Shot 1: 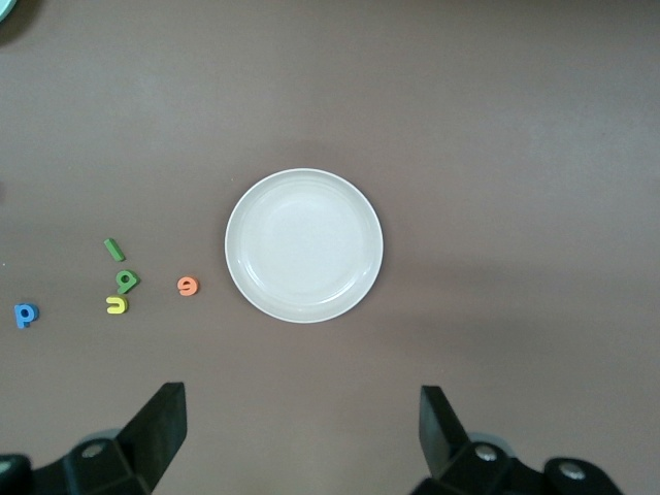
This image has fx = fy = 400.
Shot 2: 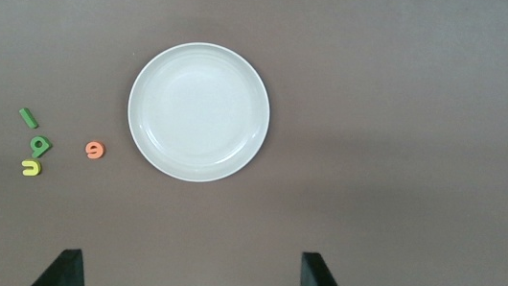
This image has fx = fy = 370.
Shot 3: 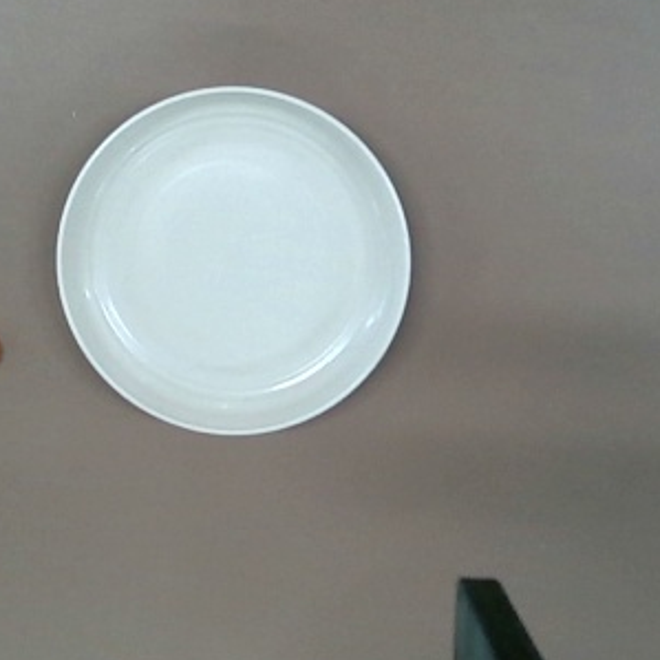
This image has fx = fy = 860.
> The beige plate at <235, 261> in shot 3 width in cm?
20.0
